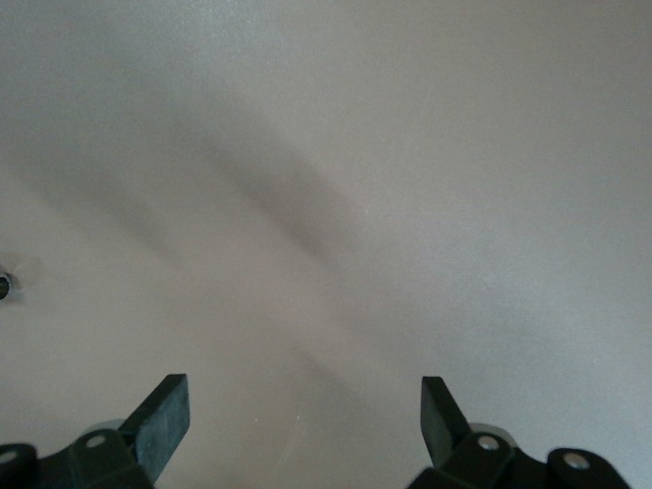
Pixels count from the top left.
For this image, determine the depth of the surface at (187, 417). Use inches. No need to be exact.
6 inches
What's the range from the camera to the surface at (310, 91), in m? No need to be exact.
0.23 metres
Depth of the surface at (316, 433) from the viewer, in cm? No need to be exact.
28 centimetres
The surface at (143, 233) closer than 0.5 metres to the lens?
yes
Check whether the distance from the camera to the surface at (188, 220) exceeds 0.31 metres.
no
